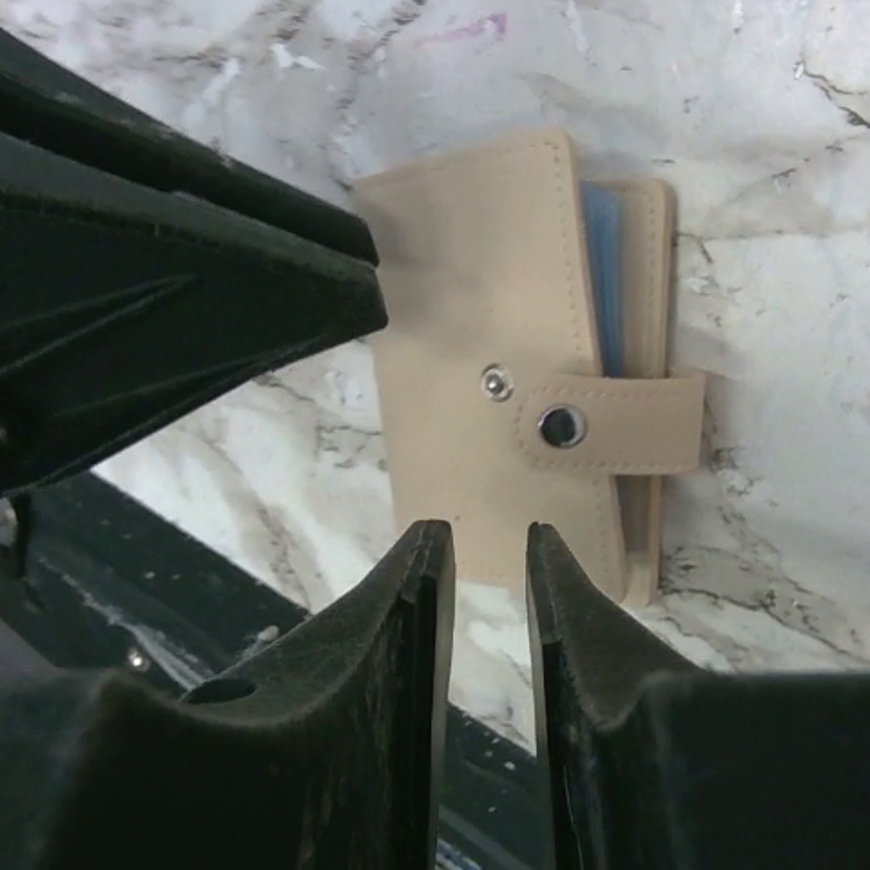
### What is the depth value of the wallet at (530, 439)?
A) 6.6 in
B) 3.4 in
A

### How far across, left or right, is the wallet at (530, 439) from the jaws?
Right 0.3 in

